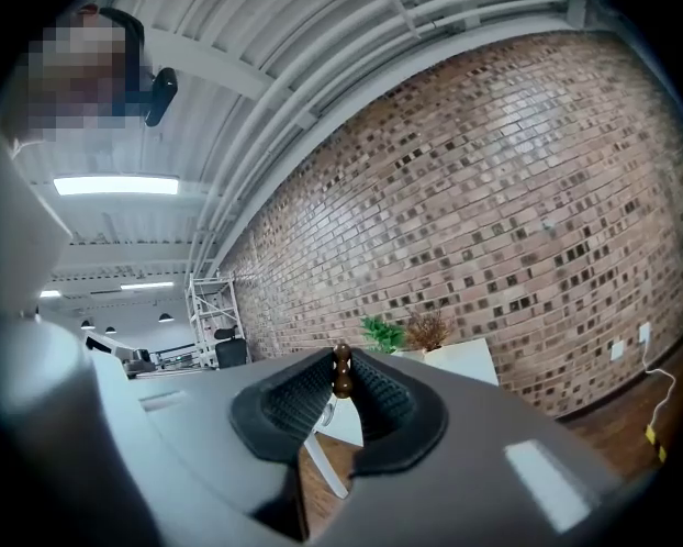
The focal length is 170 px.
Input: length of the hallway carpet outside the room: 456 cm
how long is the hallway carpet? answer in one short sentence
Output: the hallway carpet is 456 cm long.
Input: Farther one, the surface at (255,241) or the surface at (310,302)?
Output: surface at (255,241)
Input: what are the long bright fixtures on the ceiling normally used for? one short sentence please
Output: they're used to light up the room.
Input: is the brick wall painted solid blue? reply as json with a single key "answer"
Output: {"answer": "no"}
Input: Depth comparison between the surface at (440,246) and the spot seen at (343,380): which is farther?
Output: surface at (440,246)
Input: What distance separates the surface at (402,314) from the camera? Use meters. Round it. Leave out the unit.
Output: 0.87
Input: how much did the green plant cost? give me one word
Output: unknown
